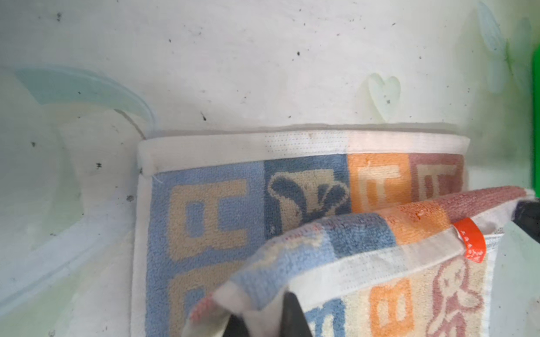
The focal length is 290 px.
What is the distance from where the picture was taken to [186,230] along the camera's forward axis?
0.15m

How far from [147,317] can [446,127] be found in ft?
0.83

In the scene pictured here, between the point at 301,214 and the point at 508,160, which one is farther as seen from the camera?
the point at 508,160

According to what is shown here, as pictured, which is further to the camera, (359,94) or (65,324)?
(359,94)

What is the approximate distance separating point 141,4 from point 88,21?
0.03 m

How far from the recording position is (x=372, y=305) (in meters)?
0.20

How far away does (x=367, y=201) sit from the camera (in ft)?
0.68

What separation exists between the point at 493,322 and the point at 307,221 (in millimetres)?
232

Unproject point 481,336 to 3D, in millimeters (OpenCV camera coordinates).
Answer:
(179, 133, 261)

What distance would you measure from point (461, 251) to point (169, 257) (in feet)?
0.57

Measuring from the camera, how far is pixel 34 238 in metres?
0.12

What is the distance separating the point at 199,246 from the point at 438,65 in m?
0.23

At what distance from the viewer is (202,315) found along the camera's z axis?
0.321 ft

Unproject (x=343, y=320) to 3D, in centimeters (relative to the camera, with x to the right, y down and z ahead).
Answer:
(4.5, 8.8, 19.0)

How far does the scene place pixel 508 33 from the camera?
0.29 meters

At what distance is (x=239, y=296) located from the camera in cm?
9.2

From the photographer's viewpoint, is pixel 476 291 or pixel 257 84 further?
pixel 476 291

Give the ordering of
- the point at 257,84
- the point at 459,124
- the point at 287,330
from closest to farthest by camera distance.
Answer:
1. the point at 287,330
2. the point at 257,84
3. the point at 459,124

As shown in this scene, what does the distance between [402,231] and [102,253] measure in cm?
15.6

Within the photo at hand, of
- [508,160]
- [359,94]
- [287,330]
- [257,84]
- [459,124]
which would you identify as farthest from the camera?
[508,160]

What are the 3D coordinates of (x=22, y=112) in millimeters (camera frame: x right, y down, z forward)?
(-102, -22, 118)

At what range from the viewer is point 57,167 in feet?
0.41

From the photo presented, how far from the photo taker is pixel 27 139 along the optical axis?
119 mm
